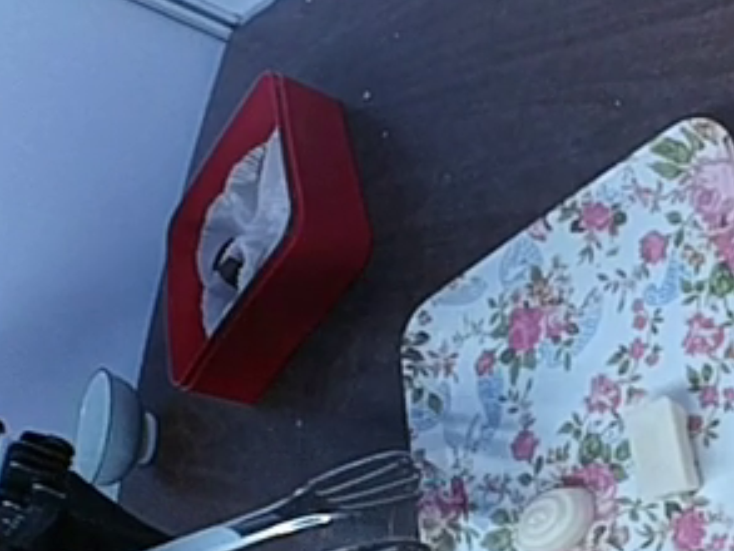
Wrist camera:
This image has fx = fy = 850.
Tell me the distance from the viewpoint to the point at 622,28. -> Approximately 40.5 cm
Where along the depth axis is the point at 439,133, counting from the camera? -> Approximately 51.7 cm
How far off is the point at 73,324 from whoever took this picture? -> Approximately 87.6 cm
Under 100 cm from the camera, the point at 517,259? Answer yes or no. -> Yes
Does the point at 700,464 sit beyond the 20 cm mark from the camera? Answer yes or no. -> Yes
